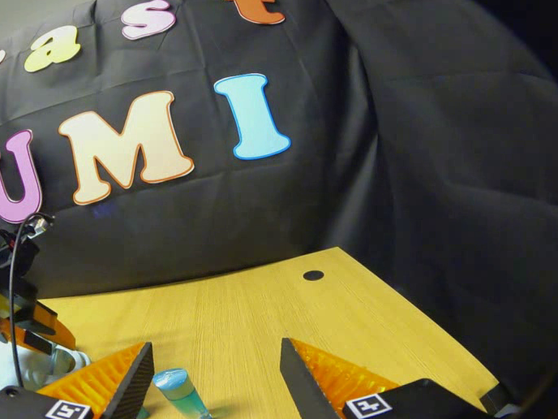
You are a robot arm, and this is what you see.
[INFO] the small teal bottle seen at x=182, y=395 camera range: 19.6 cm
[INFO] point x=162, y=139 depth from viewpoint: 65.8 cm
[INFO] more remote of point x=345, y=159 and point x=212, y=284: point x=345, y=159
